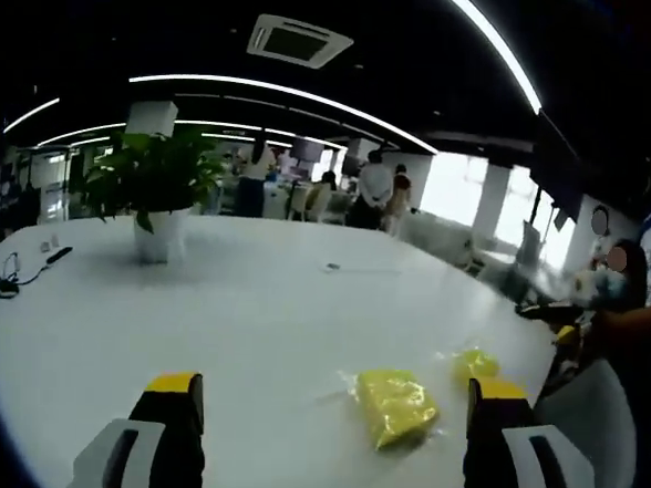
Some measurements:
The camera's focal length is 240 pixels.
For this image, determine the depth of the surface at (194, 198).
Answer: 47.7 cm from the camera.
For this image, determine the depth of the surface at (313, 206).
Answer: 278.3 cm from the camera.
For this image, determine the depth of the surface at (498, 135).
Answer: 278.1 cm from the camera.
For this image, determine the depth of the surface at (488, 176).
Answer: 358.8 cm from the camera.
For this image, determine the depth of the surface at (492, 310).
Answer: 57.4 cm from the camera.
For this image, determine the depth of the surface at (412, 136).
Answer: 410.3 cm from the camera.
